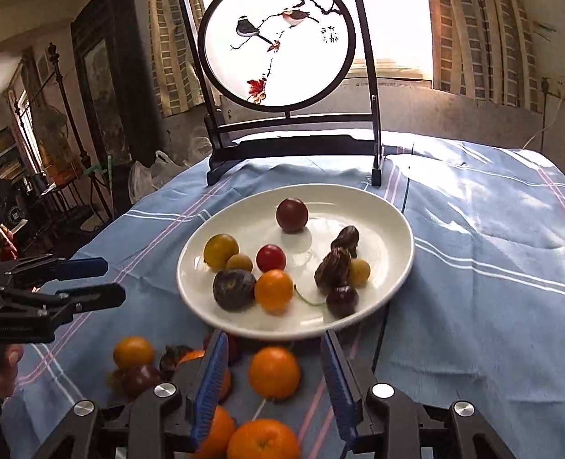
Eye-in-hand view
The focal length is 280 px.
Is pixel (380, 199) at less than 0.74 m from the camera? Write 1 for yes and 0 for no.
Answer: 1
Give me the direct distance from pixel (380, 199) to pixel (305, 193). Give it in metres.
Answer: 0.110 m
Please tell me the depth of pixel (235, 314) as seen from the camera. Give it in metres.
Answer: 0.255 m
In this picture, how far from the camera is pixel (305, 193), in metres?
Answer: 0.398 m
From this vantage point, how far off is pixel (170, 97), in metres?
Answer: 1.156 m
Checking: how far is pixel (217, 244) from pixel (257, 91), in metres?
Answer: 0.361 m
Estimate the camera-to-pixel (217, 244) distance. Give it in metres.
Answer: 0.306 m
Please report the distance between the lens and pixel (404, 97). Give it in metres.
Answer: 0.994 m
